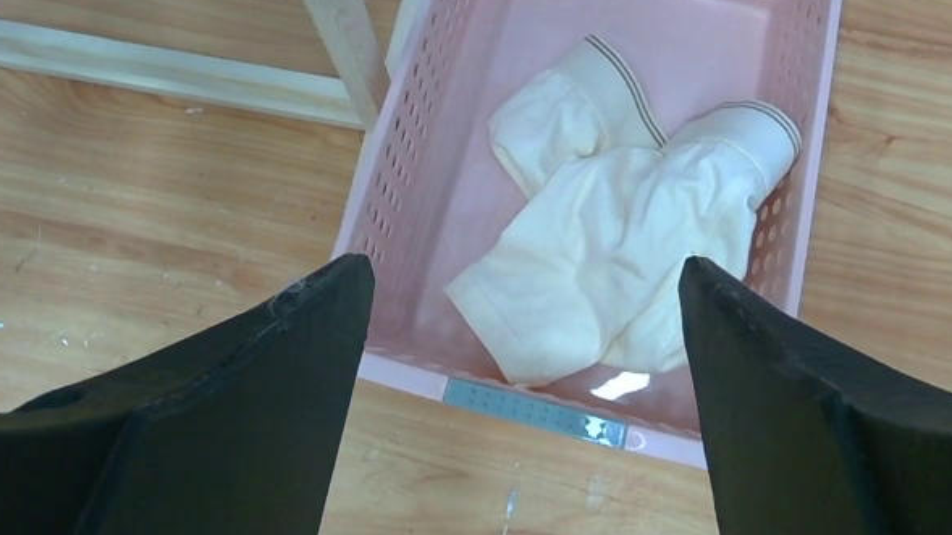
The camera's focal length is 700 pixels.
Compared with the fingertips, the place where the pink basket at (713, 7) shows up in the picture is higher.
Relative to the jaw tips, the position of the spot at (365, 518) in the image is lower.
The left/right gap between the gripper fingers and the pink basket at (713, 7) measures 10.9 centimetres to the right.
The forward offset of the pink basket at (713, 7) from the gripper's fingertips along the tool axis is 29.7 centimetres.
